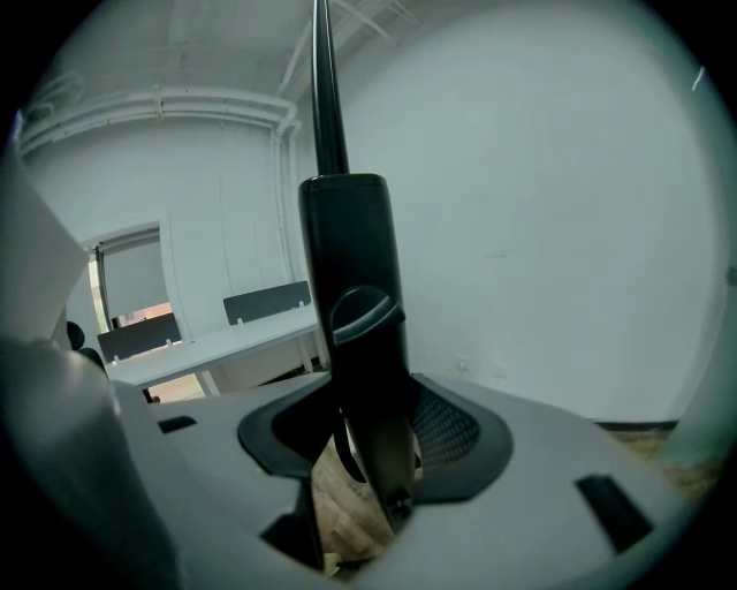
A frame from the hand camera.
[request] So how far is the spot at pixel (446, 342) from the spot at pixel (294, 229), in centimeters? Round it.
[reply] 176 centimeters
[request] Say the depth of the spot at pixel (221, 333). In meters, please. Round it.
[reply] 1.09 meters
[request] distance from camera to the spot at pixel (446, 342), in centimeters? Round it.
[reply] 110 centimeters
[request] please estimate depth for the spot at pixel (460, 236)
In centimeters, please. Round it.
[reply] 90 centimeters
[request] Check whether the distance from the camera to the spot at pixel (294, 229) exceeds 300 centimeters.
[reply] no
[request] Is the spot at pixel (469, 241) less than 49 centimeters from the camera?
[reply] no
